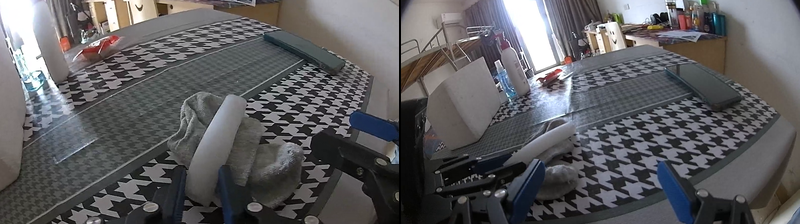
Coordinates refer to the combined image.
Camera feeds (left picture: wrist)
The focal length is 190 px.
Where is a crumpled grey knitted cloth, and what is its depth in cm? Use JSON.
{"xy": [265, 159], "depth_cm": 12.9}
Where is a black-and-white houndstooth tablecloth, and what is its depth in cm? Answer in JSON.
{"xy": [200, 53], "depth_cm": 28.4}
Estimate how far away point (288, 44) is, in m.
0.295
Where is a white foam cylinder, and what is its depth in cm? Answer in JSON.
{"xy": [218, 146], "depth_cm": 13.0}
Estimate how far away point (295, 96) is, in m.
0.207
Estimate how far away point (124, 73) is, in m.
0.250
